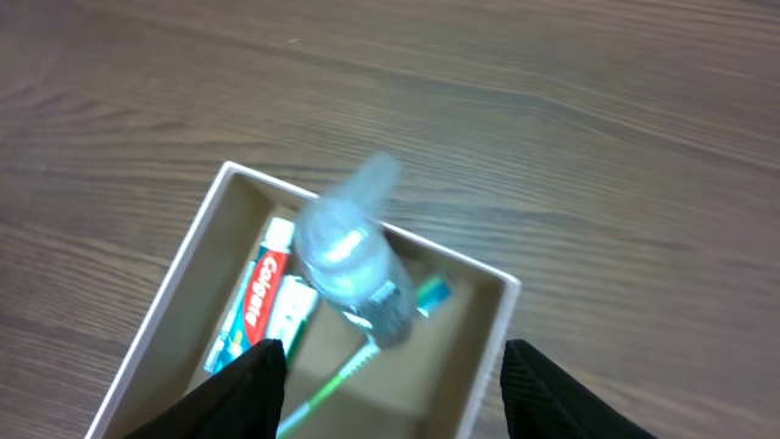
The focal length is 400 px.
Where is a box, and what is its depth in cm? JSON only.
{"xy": [412, 396], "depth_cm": 30.6}
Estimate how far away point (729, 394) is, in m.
0.308
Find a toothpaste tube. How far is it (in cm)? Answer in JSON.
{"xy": [245, 324], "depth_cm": 27.4}
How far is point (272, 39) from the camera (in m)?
0.368
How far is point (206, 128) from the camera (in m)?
0.350
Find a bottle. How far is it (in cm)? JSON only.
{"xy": [358, 276], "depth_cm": 19.1}
